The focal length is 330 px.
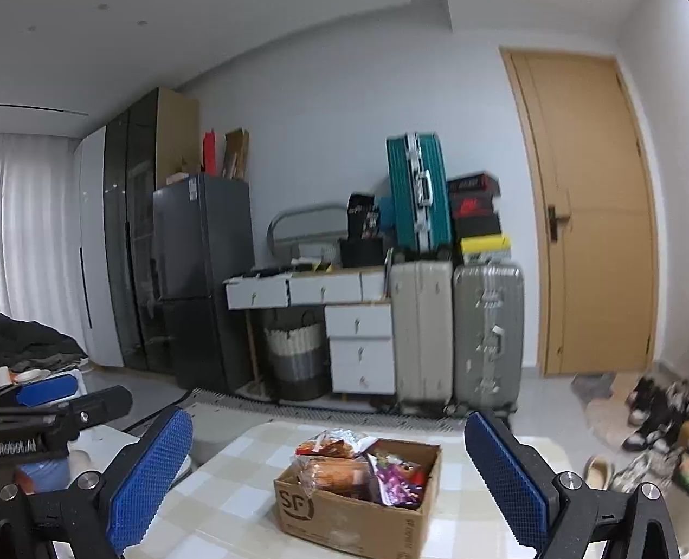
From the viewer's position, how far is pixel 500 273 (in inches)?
60.99

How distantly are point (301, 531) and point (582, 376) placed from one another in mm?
2283

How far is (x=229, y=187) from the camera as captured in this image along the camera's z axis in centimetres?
227.5

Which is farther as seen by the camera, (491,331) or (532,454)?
(491,331)

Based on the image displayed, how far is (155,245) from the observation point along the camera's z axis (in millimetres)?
2315

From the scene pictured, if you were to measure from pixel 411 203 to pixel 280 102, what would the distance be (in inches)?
57.66

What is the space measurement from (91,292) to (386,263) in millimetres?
2988

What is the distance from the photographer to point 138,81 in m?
2.196

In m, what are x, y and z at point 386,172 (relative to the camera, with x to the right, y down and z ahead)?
(0.284, -0.729, 2.171)

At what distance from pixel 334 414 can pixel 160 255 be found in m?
1.732

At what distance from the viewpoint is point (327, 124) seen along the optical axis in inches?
88.89

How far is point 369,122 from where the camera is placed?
216.5 centimetres

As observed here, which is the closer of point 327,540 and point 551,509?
point 551,509

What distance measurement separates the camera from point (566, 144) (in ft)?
5.890

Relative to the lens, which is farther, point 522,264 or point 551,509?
point 522,264

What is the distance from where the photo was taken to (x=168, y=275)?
2.248 metres

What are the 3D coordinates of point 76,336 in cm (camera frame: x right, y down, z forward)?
(-291.6, 52.7, 271.8)

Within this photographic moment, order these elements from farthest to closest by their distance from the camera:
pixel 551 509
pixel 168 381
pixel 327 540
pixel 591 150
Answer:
pixel 168 381 → pixel 591 150 → pixel 327 540 → pixel 551 509

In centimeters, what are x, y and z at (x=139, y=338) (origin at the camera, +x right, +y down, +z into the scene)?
(-184.6, 48.5, 255.3)

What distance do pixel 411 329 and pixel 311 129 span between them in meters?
1.611

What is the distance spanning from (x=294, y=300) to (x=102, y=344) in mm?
2421

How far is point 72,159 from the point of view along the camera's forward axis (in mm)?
2669

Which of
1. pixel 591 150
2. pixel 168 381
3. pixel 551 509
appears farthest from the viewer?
pixel 168 381
